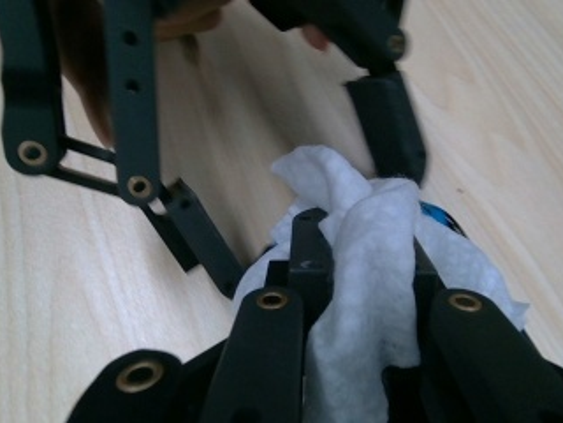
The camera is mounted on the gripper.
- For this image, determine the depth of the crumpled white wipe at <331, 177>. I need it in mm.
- 88 millimeters
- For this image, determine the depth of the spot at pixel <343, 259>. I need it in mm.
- 75 millimeters
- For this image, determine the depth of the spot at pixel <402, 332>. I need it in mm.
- 70 millimeters
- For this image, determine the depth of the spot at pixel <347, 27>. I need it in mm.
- 111 millimeters
